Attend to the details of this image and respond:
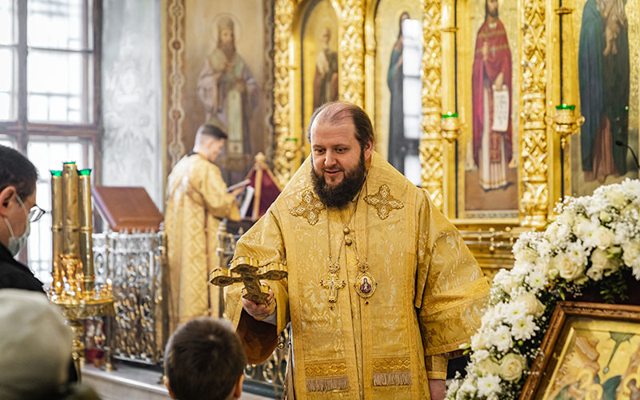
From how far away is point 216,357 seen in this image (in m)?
2.02

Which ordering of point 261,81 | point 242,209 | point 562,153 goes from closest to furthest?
point 562,153 < point 242,209 < point 261,81

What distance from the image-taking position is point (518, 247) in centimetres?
249

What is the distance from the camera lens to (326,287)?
3.30 meters

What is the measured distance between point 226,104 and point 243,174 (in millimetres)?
909

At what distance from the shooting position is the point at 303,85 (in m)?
10.1

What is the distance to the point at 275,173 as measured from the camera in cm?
1022

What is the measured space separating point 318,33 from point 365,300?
23.6 feet

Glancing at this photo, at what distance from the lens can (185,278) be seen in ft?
27.9

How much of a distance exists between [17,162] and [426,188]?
6.04 metres

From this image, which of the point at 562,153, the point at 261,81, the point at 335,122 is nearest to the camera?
the point at 335,122

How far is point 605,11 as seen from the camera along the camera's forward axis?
702cm

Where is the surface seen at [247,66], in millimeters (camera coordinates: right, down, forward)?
(-926, -1704, 10969)

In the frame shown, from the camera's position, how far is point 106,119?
11984mm

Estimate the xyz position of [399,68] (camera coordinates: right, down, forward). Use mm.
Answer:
(854, -1411, 9195)

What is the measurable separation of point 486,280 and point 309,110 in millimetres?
6931

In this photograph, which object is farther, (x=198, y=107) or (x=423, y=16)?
(x=198, y=107)

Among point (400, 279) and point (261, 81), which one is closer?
point (400, 279)

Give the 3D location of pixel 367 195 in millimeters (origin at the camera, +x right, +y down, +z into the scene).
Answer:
(191, -18, 3434)

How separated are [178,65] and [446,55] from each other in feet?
12.8

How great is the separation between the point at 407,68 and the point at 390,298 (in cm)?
617

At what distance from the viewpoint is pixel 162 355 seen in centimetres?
828

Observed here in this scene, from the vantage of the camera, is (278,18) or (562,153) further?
(278,18)
